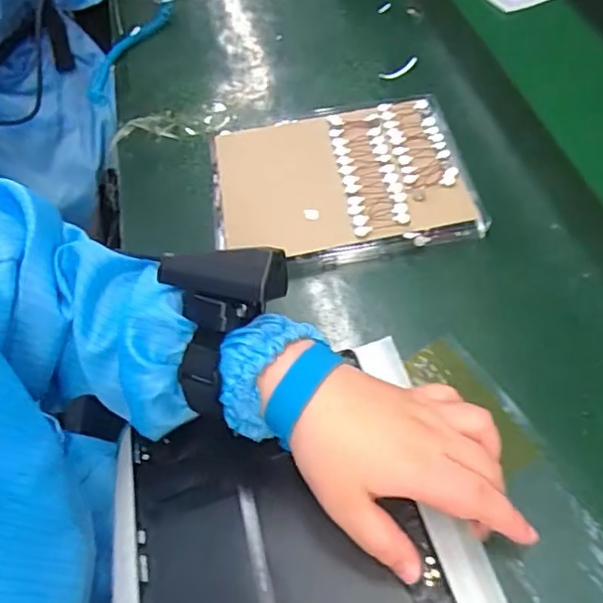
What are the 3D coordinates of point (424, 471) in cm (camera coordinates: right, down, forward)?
(6.4, 8.6, 30.8)

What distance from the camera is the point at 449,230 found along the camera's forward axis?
0.462 meters

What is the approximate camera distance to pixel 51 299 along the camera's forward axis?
0.361 m

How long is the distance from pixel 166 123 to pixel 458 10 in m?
0.370

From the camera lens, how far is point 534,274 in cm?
43.8

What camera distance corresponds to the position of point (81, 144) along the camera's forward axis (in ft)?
2.622

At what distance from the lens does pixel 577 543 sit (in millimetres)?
343

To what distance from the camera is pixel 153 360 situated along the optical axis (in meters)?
0.344

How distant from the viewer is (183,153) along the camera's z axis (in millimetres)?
551

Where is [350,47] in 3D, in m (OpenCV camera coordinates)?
(0.053, -0.278, 0.613)

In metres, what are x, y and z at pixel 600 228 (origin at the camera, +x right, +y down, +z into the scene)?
(0.240, -0.058, 0.449)

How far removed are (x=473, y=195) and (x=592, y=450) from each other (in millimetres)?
223

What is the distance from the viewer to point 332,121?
1.767 feet

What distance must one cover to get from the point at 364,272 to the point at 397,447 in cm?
17.9

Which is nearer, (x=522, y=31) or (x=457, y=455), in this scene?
(x=457, y=455)

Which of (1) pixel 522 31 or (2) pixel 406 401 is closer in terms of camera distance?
(2) pixel 406 401

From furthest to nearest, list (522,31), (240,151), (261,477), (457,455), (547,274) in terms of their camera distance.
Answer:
(522,31) > (240,151) > (547,274) > (261,477) > (457,455)

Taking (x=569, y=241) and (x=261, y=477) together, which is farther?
(x=569, y=241)

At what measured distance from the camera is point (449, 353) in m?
0.421

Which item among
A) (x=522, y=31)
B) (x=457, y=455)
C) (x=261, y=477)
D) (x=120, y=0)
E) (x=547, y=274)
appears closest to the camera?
(x=457, y=455)

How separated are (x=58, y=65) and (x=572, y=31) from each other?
67.6cm

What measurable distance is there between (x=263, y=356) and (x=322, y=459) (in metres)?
0.062

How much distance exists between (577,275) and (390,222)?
14.9cm
